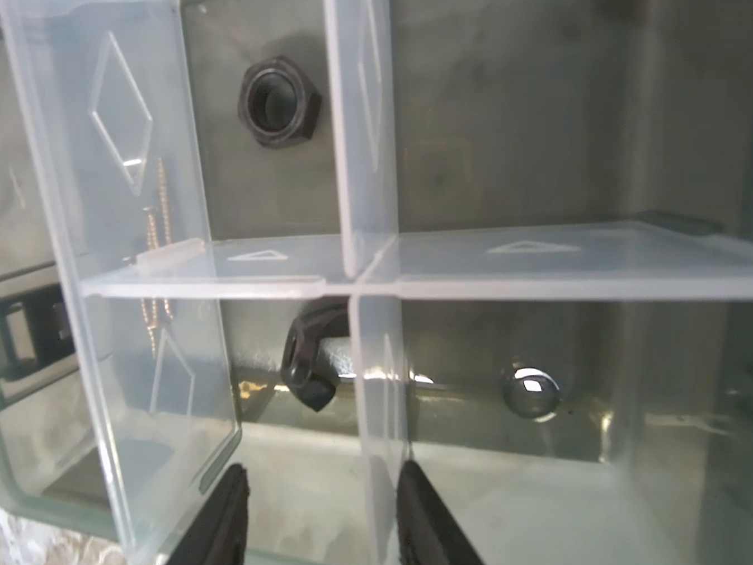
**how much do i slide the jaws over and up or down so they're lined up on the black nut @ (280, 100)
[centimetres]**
left: 1.2; up: 7.9

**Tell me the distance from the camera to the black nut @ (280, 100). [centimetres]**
11.6

